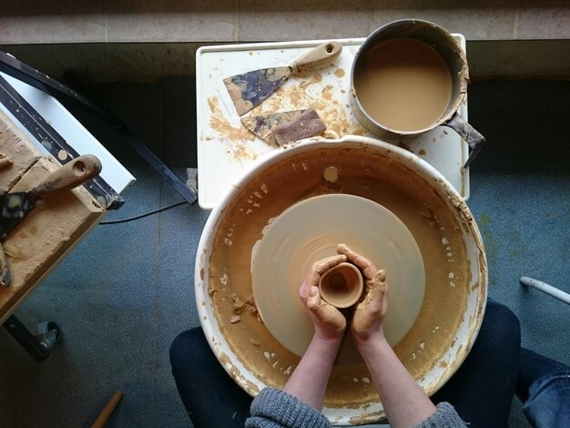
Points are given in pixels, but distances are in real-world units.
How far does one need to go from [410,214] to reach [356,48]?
1.34 ft

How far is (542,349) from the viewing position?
1.59 meters

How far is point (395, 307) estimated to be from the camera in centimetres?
108

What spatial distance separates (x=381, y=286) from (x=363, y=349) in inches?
6.3

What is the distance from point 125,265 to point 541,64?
1.59 meters

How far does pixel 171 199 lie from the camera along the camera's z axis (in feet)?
5.48

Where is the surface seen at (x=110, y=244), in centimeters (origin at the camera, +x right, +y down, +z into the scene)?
(-63, 11, 168)

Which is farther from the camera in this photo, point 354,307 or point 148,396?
point 148,396

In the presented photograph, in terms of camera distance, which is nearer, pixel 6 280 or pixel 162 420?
pixel 6 280

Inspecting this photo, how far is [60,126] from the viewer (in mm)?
1096

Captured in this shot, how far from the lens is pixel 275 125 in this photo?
1.03m

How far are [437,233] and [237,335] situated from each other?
1.76 ft

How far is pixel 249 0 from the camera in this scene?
1.33 m

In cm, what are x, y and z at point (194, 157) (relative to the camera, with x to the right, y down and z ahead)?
(-33, -21, 168)

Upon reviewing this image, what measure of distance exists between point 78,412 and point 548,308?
5.50 feet

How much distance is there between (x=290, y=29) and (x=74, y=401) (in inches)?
56.9

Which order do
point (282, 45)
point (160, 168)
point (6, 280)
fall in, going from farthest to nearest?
point (160, 168), point (282, 45), point (6, 280)

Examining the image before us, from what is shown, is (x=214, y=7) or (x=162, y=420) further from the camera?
(x=162, y=420)

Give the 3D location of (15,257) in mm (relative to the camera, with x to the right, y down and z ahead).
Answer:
(-521, 84, 896)

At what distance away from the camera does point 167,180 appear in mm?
1619

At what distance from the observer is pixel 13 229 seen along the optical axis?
0.89m

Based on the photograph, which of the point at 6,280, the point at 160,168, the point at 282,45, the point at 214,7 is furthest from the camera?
the point at 160,168

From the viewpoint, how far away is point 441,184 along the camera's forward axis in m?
0.97
